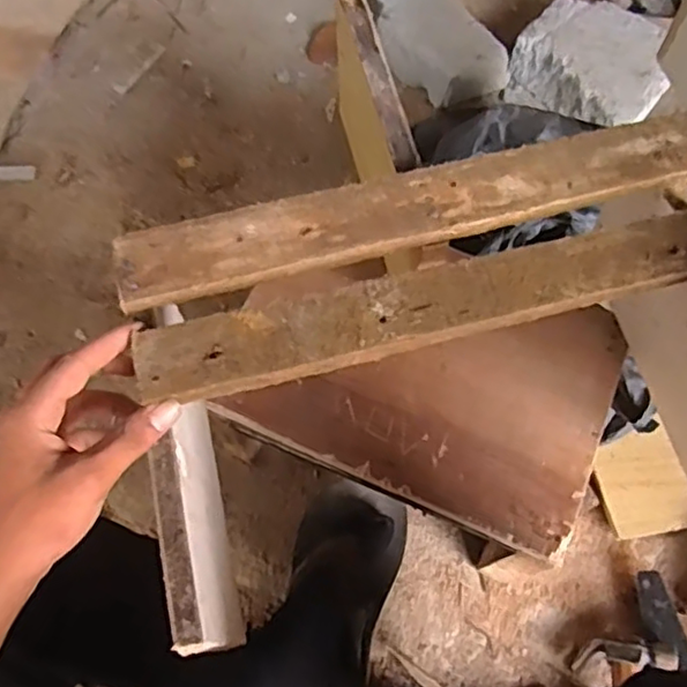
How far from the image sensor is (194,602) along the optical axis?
366 millimetres

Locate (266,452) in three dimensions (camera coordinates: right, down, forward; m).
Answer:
(-0.084, 0.118, 0.755)

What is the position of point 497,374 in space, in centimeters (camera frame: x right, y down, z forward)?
(12.8, 2.6, 57.3)

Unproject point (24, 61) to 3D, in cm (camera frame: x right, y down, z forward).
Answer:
(-44.0, -39.0, 96.7)

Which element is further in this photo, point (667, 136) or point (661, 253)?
point (667, 136)

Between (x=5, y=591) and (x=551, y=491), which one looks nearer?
(x=5, y=591)

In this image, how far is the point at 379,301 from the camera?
419 millimetres

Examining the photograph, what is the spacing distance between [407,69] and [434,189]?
56.2cm

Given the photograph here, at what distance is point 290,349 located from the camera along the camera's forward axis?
0.407 meters

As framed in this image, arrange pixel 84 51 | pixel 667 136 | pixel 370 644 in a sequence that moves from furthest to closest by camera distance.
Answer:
pixel 84 51
pixel 370 644
pixel 667 136

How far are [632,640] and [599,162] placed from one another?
482 millimetres

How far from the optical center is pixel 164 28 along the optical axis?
1.000 metres

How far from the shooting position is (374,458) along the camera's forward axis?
21.85 inches

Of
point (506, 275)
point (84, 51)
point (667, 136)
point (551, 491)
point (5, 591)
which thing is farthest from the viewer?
point (84, 51)

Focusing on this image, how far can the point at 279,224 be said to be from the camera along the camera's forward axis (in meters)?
0.447

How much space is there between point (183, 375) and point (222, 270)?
7.2 cm

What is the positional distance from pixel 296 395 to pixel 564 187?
0.863 feet

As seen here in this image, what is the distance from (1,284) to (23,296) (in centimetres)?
2.8

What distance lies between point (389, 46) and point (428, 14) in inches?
2.57

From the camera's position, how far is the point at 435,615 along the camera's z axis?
708 millimetres

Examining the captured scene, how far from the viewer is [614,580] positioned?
0.719 metres

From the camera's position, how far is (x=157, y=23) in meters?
1.002

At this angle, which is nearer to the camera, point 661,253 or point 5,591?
point 5,591
